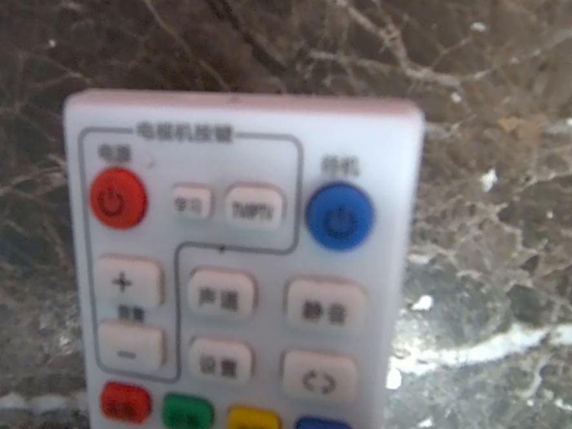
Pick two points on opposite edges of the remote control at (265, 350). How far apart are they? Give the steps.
True size: about 4.6 cm
Edge pixels: (84, 346), (389, 354)
Size in pixels = sqrt((389 - 84)^2 + (354 - 346)^2) = 305 px
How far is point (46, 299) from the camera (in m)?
0.099
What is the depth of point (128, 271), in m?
0.064
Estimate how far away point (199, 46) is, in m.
0.090
